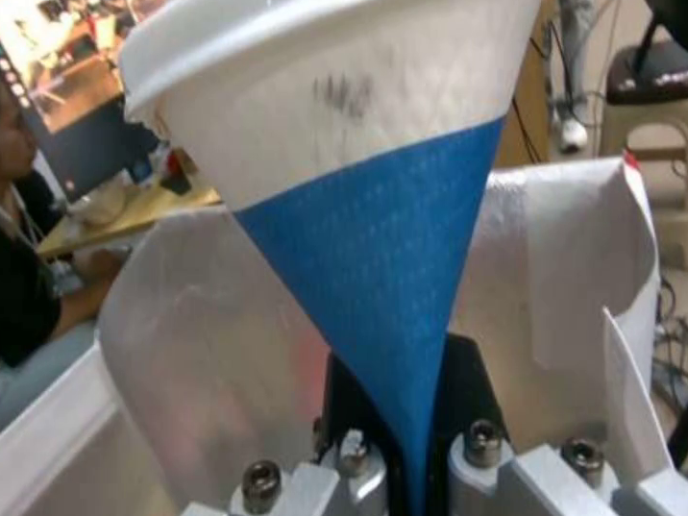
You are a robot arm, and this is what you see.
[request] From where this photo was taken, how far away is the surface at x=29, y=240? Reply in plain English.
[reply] Looks like 137.5 centimeters.
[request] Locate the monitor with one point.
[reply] x=87, y=52
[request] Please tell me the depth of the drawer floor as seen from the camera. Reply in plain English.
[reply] I can't tell, because I don't see any drawer floor.
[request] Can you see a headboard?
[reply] no
